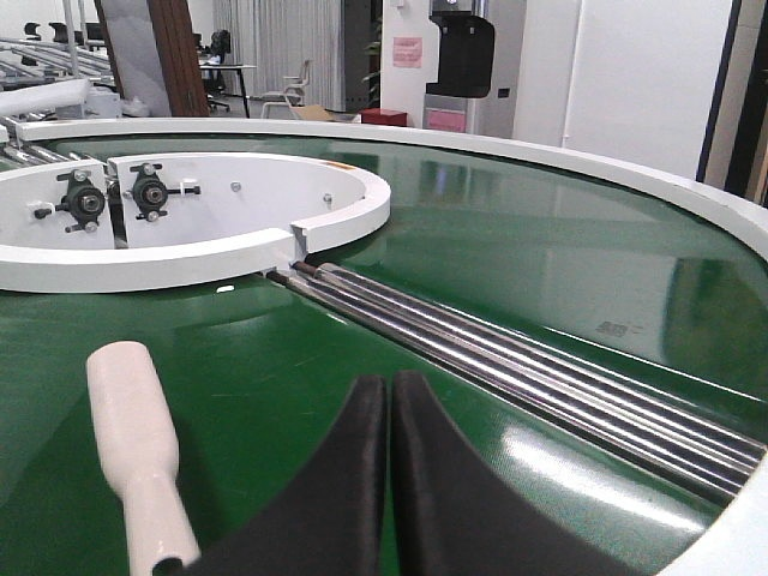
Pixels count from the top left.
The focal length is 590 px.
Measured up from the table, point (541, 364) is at 0 millimeters.
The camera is 255 millimeters above the table.
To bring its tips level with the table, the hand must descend 184 millimeters.
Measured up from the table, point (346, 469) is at 197 millimeters.
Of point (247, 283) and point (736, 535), point (247, 283) is lower.
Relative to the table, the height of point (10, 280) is 18 millimeters.
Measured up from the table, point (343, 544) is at 201 millimeters.
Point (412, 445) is 196 millimeters above the table.
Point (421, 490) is 199 millimeters above the table.
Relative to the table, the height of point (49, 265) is 35 millimeters.
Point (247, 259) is 25 millimeters above the table.
